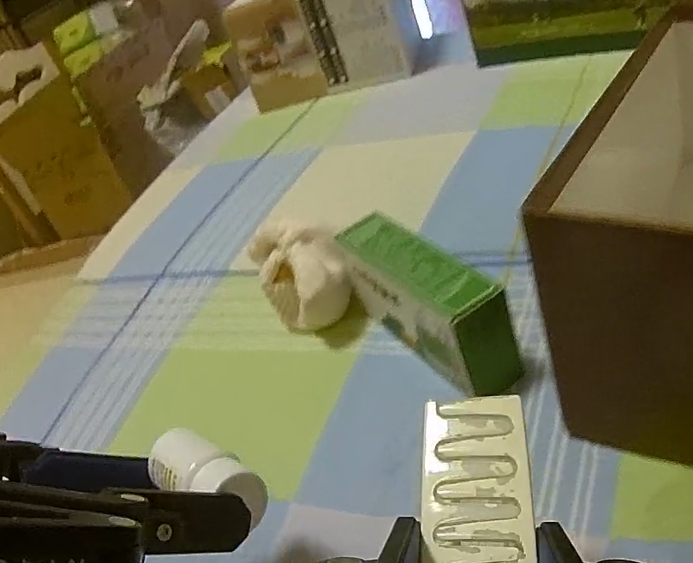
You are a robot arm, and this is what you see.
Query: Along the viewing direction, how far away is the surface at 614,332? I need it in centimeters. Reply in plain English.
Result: Roughly 20.5 centimeters.
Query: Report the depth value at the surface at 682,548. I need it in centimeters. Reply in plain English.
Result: Depth: 19.9 centimeters.
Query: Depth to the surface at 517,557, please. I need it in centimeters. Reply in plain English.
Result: It's roughly 11.9 centimeters from the lens.
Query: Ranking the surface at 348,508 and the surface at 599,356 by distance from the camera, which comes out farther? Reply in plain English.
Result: The surface at 348,508 is the more distant one.
